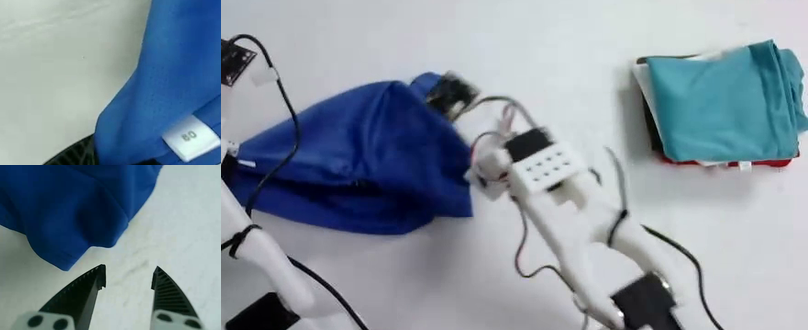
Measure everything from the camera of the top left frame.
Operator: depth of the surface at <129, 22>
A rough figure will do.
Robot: About 244 mm.
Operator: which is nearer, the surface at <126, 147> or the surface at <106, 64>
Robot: That's the surface at <126, 147>.
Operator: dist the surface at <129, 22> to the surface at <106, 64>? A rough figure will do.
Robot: Just about 38 mm.
